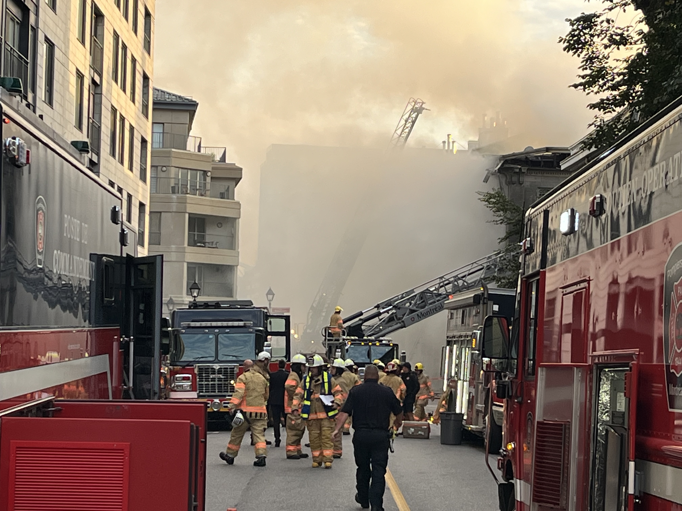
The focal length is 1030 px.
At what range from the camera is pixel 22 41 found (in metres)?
27.8

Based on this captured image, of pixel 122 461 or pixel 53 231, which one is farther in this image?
pixel 53 231

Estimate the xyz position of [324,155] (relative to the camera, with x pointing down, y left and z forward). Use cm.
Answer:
(-691, 113, 7125)

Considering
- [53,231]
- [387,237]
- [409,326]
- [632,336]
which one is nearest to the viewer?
[632,336]

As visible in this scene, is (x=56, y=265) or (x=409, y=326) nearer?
(x=56, y=265)

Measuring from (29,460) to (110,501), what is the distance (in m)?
0.49

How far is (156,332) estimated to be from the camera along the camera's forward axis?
10945 mm

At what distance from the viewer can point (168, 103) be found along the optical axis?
6281 cm

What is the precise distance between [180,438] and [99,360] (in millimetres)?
4008

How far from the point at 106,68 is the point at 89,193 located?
31.3 m

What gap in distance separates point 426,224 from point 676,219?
52.8m

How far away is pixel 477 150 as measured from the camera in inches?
2352

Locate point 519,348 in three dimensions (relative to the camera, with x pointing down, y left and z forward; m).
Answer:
(0.78, -1.48, 8.59)

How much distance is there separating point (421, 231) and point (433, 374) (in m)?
8.01

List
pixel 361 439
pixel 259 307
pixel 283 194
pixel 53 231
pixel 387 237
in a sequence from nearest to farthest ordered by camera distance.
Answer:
pixel 53 231
pixel 361 439
pixel 259 307
pixel 387 237
pixel 283 194

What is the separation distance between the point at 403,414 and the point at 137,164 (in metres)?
23.7

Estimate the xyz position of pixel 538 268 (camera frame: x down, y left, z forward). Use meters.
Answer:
(0.10, -1.54, 8.06)

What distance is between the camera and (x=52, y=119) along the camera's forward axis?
97.9 feet

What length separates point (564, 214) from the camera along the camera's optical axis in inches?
288

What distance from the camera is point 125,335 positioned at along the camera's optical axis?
10.8 metres

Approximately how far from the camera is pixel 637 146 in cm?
580

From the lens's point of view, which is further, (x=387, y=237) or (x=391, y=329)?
(x=387, y=237)

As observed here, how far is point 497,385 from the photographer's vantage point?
29.3 ft
